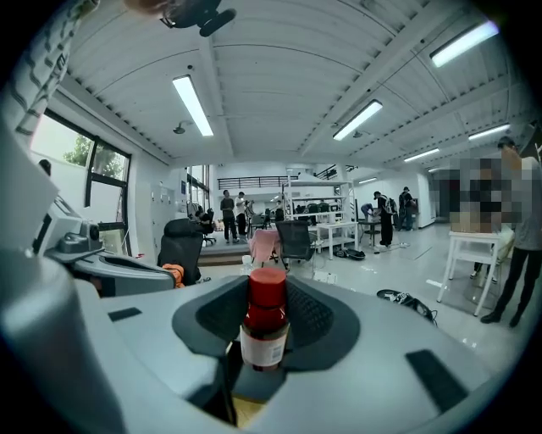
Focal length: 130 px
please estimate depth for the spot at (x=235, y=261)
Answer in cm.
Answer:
Depth: 268.4 centimeters.
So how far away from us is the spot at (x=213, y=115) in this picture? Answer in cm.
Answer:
It's about 178.9 centimeters away.
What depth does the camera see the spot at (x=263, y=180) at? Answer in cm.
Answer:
It's 467.8 centimeters away.
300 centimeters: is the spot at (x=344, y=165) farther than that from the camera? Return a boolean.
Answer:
true
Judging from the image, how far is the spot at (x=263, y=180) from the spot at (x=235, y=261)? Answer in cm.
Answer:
Around 310.8 centimeters.
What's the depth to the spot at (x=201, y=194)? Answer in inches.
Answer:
It's about 179.5 inches away.
